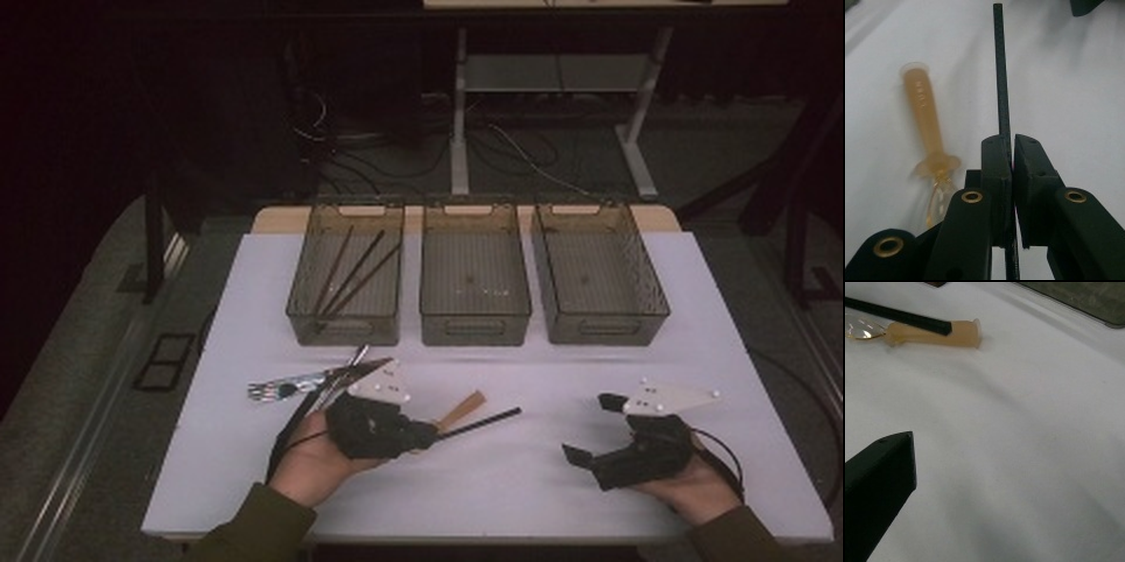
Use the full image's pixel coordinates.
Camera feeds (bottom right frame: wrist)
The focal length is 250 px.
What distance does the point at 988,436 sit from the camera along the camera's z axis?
5.85 inches

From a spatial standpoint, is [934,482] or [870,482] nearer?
[870,482]

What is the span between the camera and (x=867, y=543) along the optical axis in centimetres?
6.3

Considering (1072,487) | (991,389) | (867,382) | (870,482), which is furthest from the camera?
(867,382)

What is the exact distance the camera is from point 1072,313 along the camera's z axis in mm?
212

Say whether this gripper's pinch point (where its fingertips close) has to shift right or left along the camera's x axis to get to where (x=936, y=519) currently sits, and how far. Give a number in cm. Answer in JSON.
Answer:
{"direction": "left", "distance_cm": 4.2}

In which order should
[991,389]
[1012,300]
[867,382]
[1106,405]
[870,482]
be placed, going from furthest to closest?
1. [1012,300]
2. [867,382]
3. [991,389]
4. [1106,405]
5. [870,482]

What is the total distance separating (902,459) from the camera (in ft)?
0.255

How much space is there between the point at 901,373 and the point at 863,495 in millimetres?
148

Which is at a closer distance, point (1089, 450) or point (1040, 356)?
point (1089, 450)

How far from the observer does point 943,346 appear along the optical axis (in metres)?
0.209

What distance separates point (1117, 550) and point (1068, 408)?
8.0cm

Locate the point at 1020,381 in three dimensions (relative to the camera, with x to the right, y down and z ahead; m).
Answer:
(0.025, -0.027, 0.172)

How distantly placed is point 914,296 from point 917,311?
3.4 cm

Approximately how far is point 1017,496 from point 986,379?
8.6 cm

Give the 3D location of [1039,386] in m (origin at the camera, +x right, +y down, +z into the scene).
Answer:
(0.036, -0.024, 0.166)

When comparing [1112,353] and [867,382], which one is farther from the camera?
[867,382]

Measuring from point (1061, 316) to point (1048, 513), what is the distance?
167 millimetres

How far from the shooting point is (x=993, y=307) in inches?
9.26

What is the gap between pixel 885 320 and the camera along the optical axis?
250 mm

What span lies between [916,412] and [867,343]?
103mm

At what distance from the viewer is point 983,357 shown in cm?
19.3

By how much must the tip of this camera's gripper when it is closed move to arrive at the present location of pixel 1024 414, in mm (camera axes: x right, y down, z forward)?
(6, -11, 43)

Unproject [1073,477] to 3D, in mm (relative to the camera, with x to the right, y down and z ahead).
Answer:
(45, 28, 125)

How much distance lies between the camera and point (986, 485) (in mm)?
131

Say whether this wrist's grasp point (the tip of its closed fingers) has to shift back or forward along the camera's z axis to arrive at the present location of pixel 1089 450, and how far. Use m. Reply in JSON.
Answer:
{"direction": "forward", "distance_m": 0.021}

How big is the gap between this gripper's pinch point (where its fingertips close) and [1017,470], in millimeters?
29
